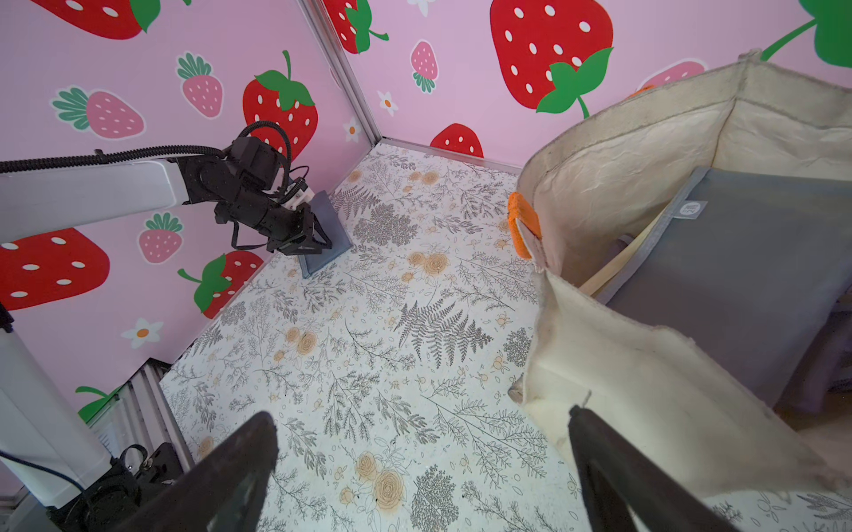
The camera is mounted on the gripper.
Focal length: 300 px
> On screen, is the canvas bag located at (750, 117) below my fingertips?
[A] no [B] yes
A
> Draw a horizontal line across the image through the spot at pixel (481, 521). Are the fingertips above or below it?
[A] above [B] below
A
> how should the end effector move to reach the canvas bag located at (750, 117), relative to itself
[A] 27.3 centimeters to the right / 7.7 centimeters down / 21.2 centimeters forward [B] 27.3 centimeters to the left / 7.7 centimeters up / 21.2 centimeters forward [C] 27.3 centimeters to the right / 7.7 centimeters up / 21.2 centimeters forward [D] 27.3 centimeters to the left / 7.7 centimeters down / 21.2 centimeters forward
C
